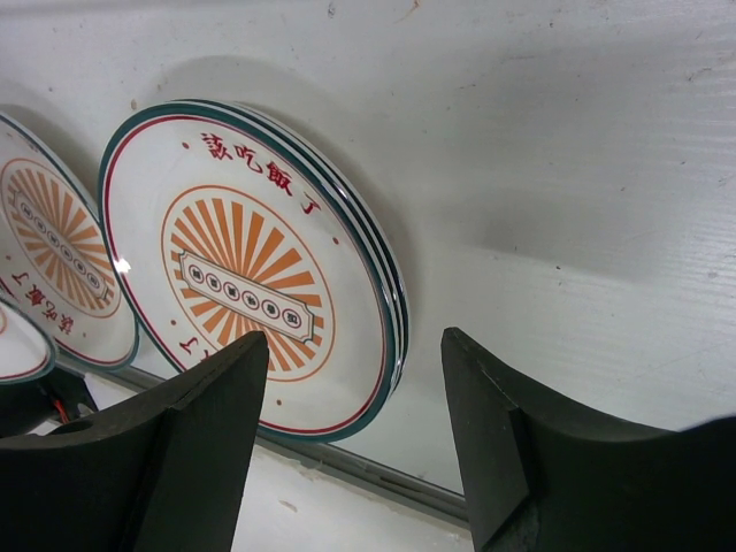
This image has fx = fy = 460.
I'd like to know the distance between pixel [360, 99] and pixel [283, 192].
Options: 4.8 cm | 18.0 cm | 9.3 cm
4.8 cm
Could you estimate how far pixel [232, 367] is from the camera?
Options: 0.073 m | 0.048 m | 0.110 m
0.110 m
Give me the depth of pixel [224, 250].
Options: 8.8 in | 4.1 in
8.8 in
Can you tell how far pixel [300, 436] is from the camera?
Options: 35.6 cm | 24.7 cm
24.7 cm
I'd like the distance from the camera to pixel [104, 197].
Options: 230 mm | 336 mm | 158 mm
230 mm
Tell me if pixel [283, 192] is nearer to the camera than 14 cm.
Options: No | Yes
No
